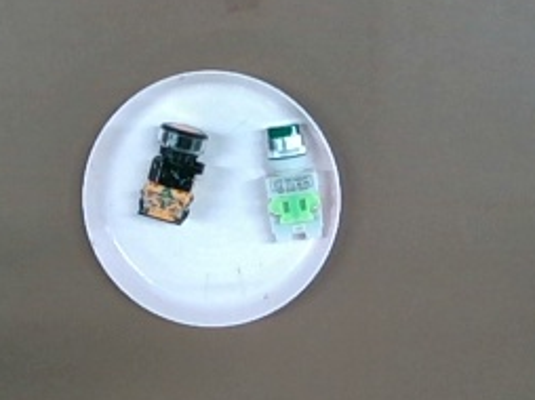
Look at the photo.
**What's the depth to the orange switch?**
57cm

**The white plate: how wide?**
19cm

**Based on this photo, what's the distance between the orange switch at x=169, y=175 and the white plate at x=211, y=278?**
9cm

